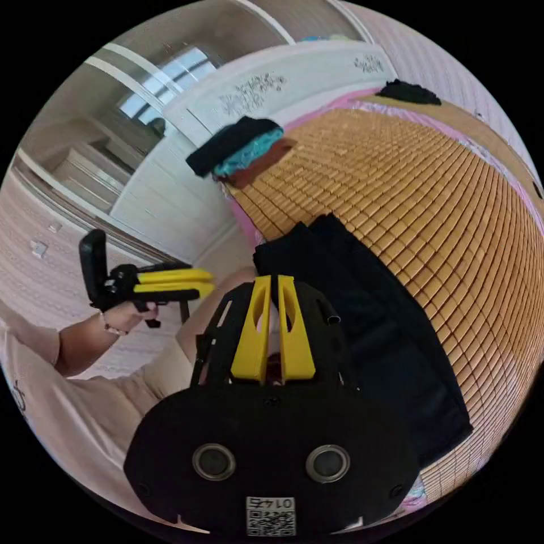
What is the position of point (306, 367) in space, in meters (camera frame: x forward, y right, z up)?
(0.060, 0.015, -0.038)

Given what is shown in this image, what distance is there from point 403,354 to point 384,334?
0.043 metres

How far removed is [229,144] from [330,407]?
0.670 metres

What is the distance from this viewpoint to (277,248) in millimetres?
336

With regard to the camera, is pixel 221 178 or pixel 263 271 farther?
pixel 221 178

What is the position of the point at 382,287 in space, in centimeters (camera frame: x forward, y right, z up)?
(21.5, 17.5, -1.5)

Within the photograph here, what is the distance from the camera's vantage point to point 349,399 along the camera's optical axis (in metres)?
0.042

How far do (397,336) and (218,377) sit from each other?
0.241 meters

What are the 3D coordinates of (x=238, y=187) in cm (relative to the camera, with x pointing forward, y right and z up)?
(54.8, -12.4, 34.5)

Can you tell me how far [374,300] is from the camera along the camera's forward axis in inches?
8.41

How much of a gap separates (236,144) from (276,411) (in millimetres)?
661

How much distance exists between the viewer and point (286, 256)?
318mm

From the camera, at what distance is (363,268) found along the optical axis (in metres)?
0.239

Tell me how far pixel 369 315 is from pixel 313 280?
11.1 centimetres

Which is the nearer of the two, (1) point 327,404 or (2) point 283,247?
(1) point 327,404

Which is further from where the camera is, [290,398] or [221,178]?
[221,178]

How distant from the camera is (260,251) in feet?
1.155

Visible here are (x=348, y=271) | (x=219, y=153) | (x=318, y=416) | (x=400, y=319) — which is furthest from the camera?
(x=219, y=153)

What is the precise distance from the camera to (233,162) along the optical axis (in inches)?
18.54

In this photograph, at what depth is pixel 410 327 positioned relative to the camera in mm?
171

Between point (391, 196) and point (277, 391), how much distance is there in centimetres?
38.8

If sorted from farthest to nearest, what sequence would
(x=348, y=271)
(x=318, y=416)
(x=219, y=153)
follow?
(x=219, y=153)
(x=348, y=271)
(x=318, y=416)

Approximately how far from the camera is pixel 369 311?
0.210 meters
